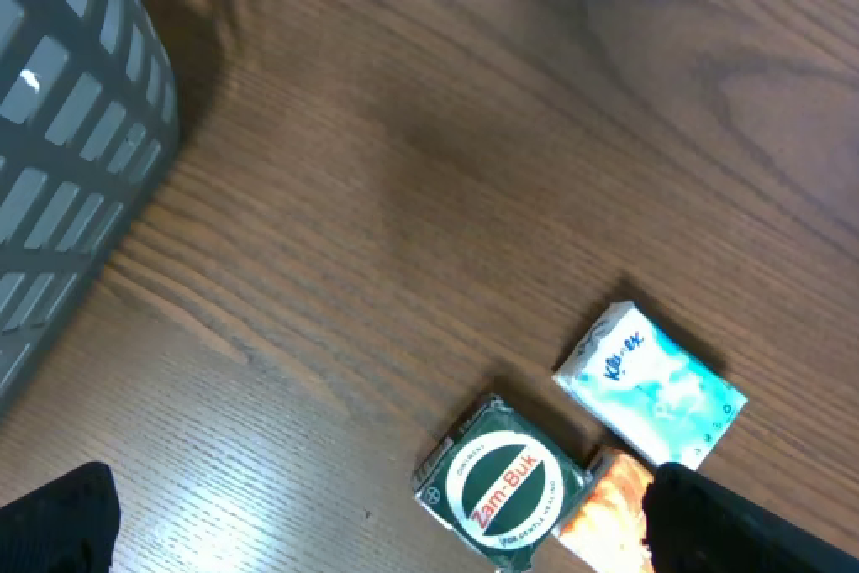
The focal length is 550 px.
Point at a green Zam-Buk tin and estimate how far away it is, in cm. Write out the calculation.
Position in the image: (498, 481)
Endpoints: (447, 437), (551, 531)
Apparent size = sqrt((551 - 447)**2 + (531 - 437)**2) = 140 px
Actual size ~ 6.5 cm
Depth = focal length * actual size / apparent size = 550 * 6.5 / 140 = 25.5 cm
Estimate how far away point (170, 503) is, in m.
0.282
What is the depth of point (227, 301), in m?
0.285
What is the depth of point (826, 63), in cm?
29.5
